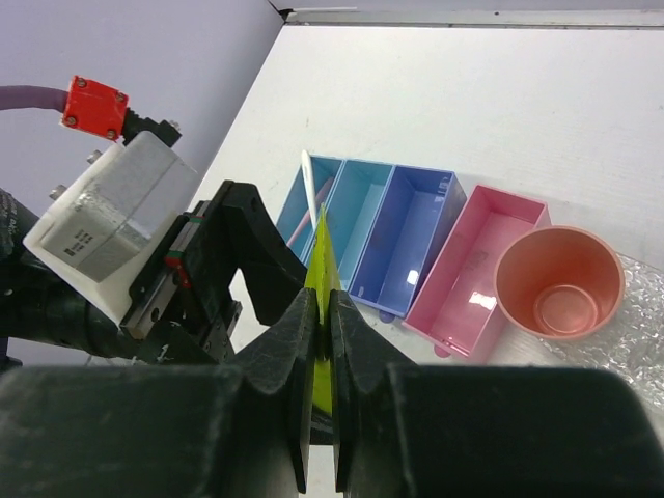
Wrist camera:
1. Give an estimate of the distance between the surface at (102,113) and the pink box at (476,266). In cm, please. Format: JSON
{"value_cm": 41.0}
2. Report the depth value at the surface at (114,195). In cm, please. Format: JSON
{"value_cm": 12.8}
3. From the camera, how far is the pink box at (476,266)? In cm, please. Format: JSON
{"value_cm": 46.4}
4. I need to know which is nearer the camera, the surface at (371,289) or the surface at (593,249). Format: JSON
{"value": "surface at (593,249)"}
5. How far back from the lens is the surface at (247,30)? In cm, please. Format: JSON
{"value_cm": 83.4}
6. Give the depth of the surface at (375,268) relative to the camera. In cm, please. Format: JSON
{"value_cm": 49.8}
7. The surface at (102,113) or the surface at (611,118), which one's closer? Format: JSON
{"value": "surface at (102,113)"}
